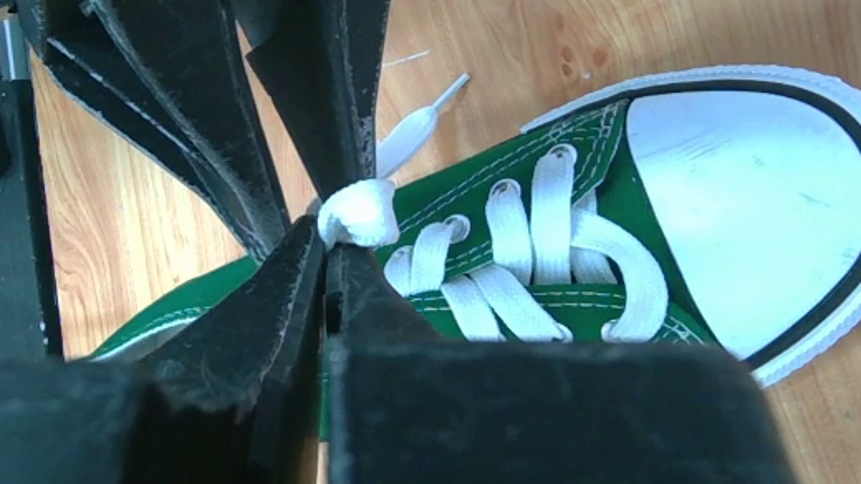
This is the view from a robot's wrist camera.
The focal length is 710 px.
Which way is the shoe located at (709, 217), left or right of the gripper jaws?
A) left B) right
B
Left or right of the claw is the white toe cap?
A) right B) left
A
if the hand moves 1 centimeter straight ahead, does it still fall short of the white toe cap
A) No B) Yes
B
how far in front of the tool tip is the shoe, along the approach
1.7 centimeters.
